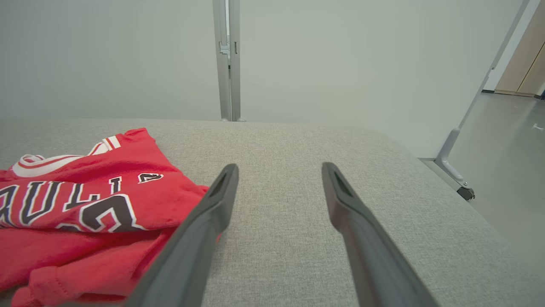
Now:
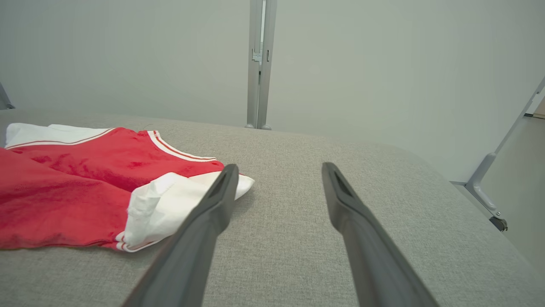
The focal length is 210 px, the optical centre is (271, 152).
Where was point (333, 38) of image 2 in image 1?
[298, 27]
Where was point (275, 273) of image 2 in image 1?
[249, 252]
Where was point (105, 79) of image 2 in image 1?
[66, 83]
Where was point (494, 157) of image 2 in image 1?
[458, 132]
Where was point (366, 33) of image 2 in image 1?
[330, 20]
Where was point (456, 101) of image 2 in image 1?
[419, 82]
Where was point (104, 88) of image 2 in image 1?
[67, 93]
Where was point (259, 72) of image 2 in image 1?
[229, 66]
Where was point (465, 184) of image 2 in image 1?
[434, 159]
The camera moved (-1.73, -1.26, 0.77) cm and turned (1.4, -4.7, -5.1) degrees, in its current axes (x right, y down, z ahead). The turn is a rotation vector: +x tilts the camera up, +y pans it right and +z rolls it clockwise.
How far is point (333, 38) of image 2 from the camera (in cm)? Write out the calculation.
In image 1: (298, 27)
Lens distortion: small
Without the rotation = (298, 27) rotated by (-1.4, 4.7, 5.1) degrees = (326, 36)
Parallax in x = 326 - 333 = -7 px, too small to triangulate
Depth ≈ 65.2 cm
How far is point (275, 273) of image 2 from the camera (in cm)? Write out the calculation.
In image 1: (249, 252)
Lens distortion: small
Without the rotation = (249, 252) rotated by (-1.4, 4.7, 5.1) degrees = (257, 256)
Parallax in x = 257 - 275 = -18 px
Pixels from centre = 257 - 271 = -14 px
Depth = (focal length * move right - pixels from centre * move ahead) / parallax = (210 * (-1.73) - (-14) * 0.77) / (-18) = (-363.3 - (-10.78)) / (-18) = -352.52 / (-18) = 19.6 cm
